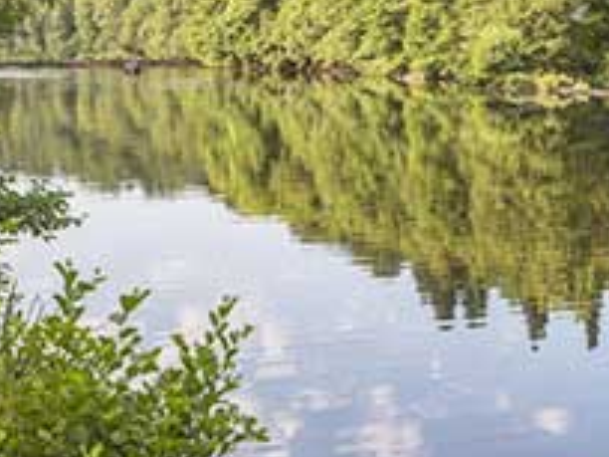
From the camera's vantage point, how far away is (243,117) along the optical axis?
179 feet

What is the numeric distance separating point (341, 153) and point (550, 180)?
1002 centimetres

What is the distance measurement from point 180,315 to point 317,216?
9.52 metres

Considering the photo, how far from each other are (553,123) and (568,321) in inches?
1103

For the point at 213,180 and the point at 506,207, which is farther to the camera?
the point at 213,180

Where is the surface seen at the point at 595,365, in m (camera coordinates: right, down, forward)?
(3.94, 1.87, 15.97)

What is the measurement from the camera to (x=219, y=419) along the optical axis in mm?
6035

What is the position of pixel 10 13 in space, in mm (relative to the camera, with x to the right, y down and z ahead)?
(-3066, -2286, 13242)

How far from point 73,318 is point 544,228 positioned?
2016 centimetres

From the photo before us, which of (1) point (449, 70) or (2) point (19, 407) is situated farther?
(1) point (449, 70)

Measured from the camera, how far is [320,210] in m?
29.8

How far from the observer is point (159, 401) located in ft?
20.5

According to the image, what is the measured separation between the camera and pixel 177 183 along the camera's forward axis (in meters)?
35.3

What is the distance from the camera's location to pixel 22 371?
6.16 metres

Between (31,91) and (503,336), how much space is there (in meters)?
66.6

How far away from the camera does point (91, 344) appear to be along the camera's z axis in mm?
6345

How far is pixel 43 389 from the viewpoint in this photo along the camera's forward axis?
5.71 m

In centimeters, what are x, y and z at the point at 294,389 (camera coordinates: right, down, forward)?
(-10, 206, 1562)

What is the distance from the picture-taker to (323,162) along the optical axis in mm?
37936

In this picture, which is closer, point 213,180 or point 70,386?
point 70,386

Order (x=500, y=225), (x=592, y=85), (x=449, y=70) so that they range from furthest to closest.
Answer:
(x=449, y=70)
(x=592, y=85)
(x=500, y=225)

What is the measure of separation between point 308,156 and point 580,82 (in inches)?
953

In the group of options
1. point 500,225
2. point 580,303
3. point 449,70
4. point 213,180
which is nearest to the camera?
point 580,303
